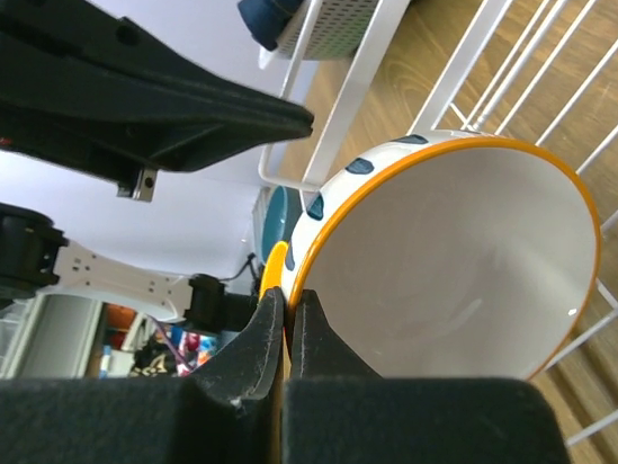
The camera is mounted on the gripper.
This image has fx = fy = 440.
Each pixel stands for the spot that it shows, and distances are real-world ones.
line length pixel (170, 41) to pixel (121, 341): 1749 millimetres
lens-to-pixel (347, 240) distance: 164 millimetres
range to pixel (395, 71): 442 millimetres
